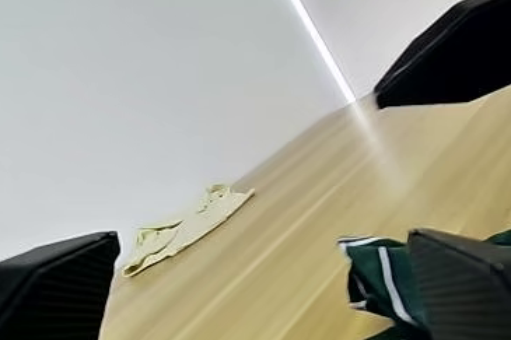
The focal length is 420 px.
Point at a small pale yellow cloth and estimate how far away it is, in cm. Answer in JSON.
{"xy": [164, 239], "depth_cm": 69.2}
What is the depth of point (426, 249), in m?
0.089
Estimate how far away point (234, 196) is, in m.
0.711
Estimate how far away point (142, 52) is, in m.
0.775
